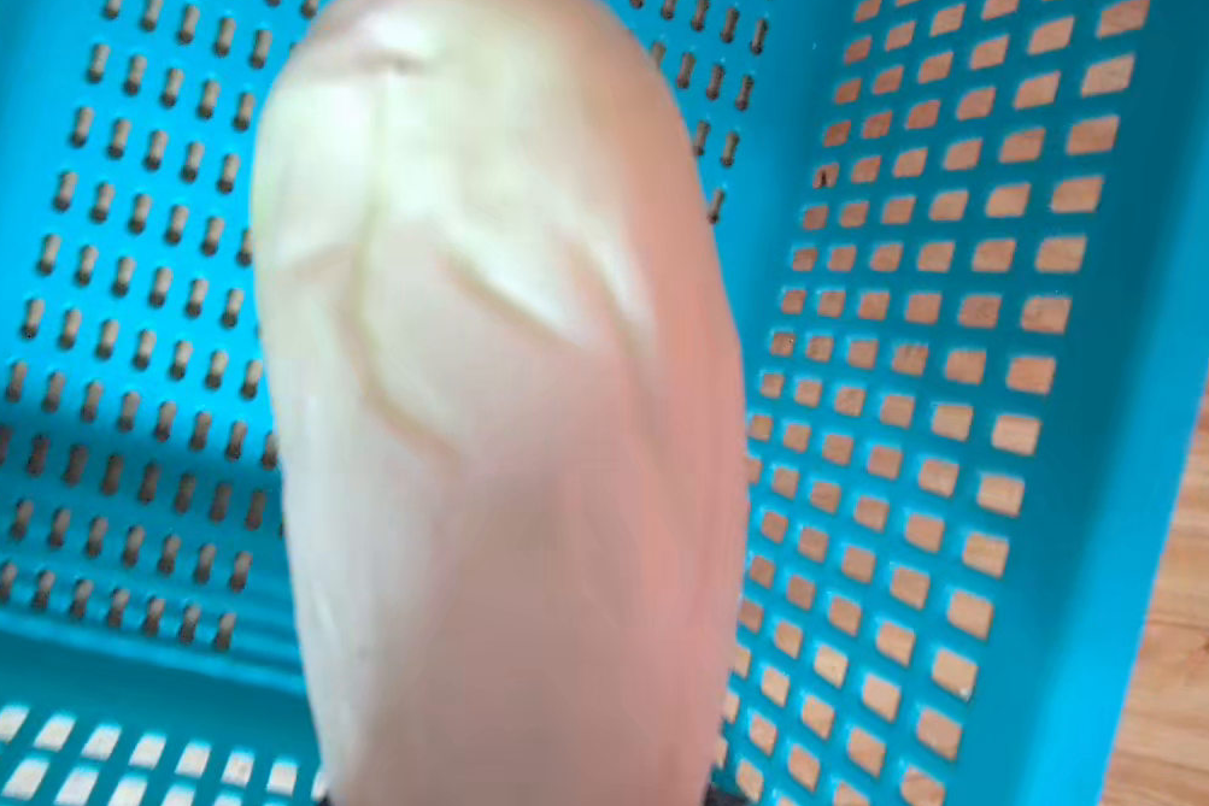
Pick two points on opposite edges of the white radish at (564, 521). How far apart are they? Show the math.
Physical size ≈ 4.1 cm
Edges: (289, 556), (745, 499)
Size in pixels = sqrt((745 - 289)^2 + (556 - 499)^2) = 460 px
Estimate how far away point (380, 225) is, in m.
0.065
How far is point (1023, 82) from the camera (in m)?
0.166
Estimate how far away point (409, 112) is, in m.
0.064
